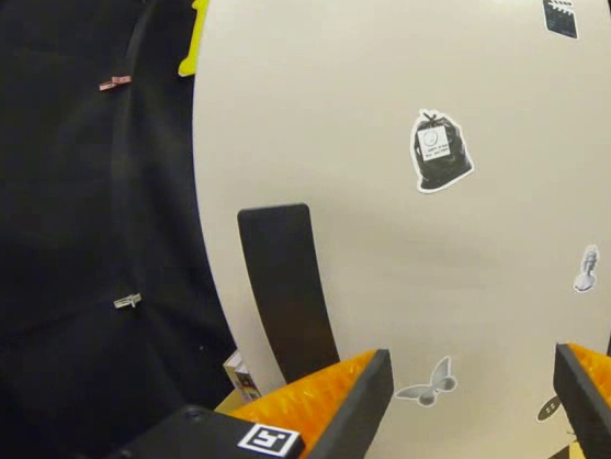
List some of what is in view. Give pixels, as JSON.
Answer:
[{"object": "dark upright handle", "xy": [286, 291]}, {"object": "shoe cabinet door", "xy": [418, 122]}]

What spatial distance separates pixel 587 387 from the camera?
0.273ft

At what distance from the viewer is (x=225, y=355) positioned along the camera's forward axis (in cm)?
98.8

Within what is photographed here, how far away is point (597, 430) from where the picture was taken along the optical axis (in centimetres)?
6.5

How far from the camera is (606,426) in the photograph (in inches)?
2.37

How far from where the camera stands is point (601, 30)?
0.18 m

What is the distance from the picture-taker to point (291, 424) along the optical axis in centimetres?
10.3

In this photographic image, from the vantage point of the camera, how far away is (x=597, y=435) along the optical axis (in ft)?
0.21

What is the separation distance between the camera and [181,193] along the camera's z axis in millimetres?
916
